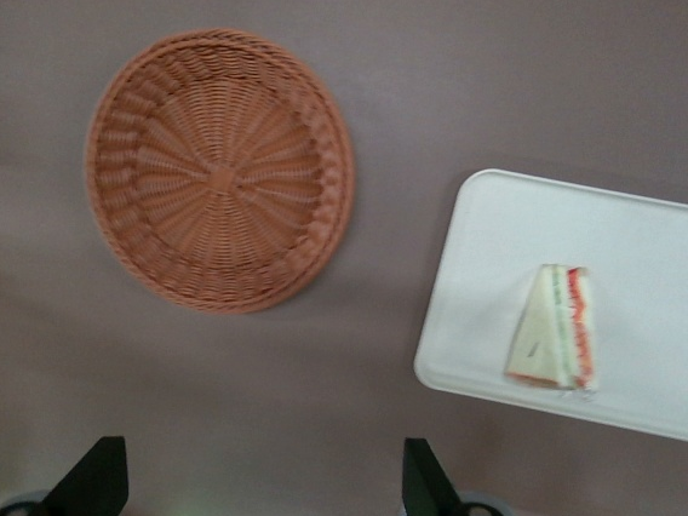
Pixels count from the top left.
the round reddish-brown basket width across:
0.29m
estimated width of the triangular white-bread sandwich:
0.08m
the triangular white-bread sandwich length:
0.15m
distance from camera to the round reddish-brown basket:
0.54m
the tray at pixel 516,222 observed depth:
0.53m
